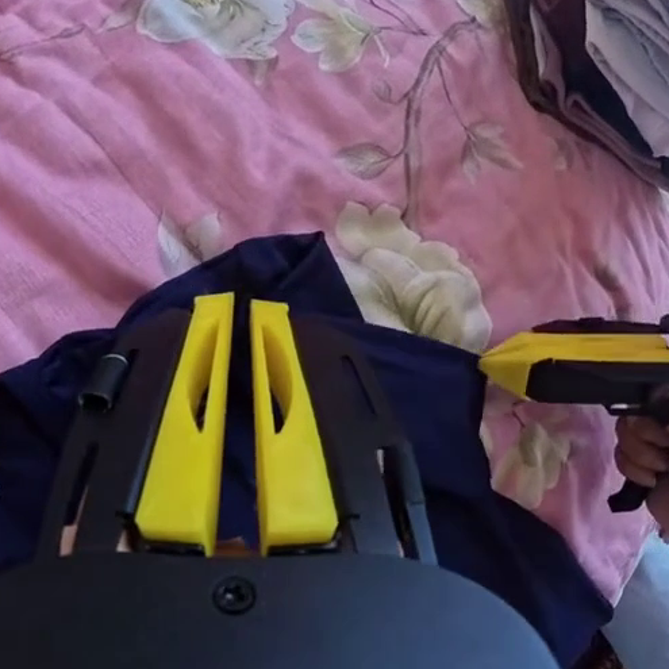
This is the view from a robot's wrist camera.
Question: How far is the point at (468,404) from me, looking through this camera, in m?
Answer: ~0.242 m

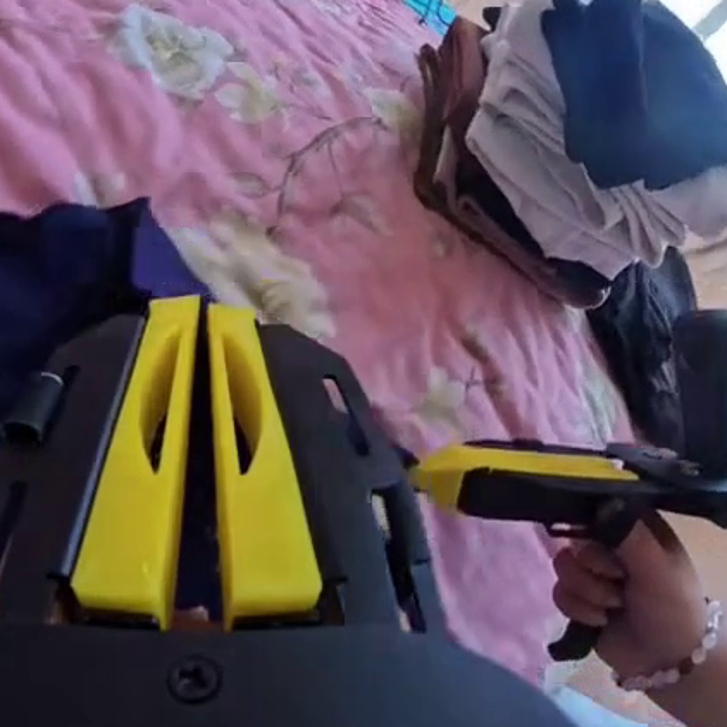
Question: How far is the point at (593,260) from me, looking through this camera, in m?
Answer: ~0.538 m

